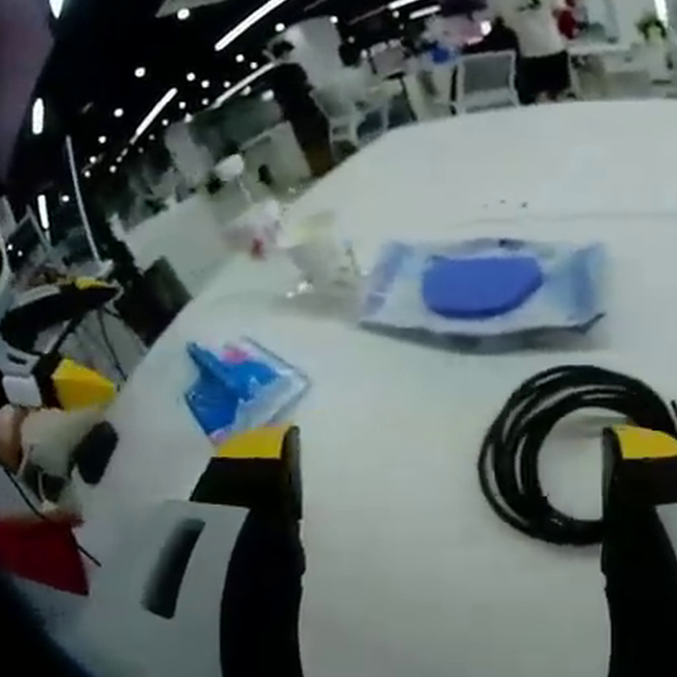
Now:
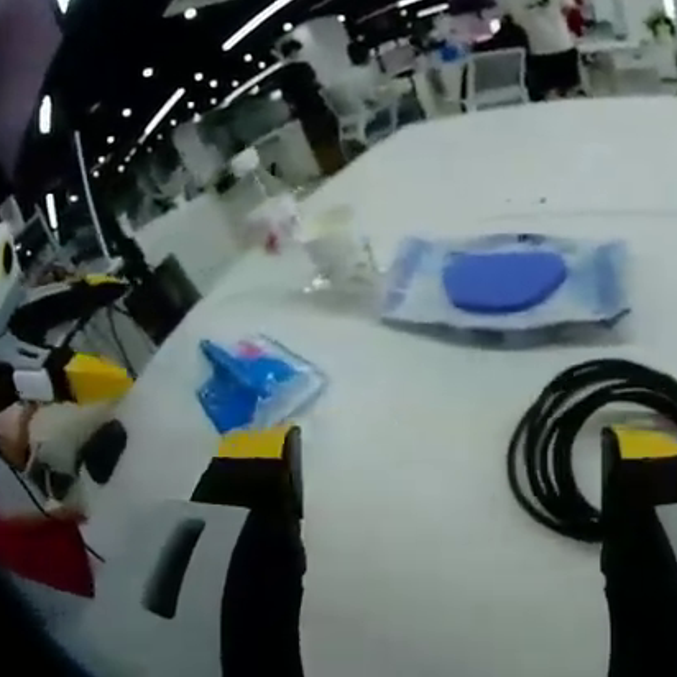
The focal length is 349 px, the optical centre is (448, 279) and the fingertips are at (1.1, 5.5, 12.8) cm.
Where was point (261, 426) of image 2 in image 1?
[244, 428]
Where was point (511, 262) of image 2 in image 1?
[490, 266]
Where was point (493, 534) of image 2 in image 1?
[469, 537]
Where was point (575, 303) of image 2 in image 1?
[552, 307]
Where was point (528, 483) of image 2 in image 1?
[497, 487]
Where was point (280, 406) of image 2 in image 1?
[262, 409]
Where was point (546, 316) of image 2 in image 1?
[521, 321]
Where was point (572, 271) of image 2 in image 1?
[549, 276]
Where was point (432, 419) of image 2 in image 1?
[409, 423]
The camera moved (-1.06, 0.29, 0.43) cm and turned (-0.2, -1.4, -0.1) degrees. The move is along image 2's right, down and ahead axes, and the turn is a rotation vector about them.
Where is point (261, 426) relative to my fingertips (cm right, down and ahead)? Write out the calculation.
Match in image 1: (244, 428)
Lens distortion: too large to triangulate
Estimated depth ≈ 21.4 cm
Right of the camera ≈ -13.9 cm
Down from the camera ≈ 10.9 cm
From the fingertips = (right, down, depth) - fingertips = (-13.9, 10.9, 21.4) - (1.1, 5.5, 12.8) = (-15.0, 5.4, 8.6) cm
If I closed now, would that point be between the fingertips? no
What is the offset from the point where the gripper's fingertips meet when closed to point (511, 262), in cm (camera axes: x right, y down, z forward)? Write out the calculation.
Match in image 1: (490, 266)
Lens distortion: too large to triangulate
Estimated depth ≈ 29.9 cm
Right of the camera = (x - centre x) × depth / focal length = (511 - 448) × 29.9 / 349 = 5.4 cm
Down from the camera = (y - centre y) × depth / focal length = (262 - 279) × 29.9 / 349 = -1.5 cm
From the fingertips = (right, down, depth) - fingertips = (5.4, -1.5, 29.9) - (1.1, 5.5, 12.8) = (4.3, -7.0, 17.1) cm
If I closed now, would that point be between the fingertips? no
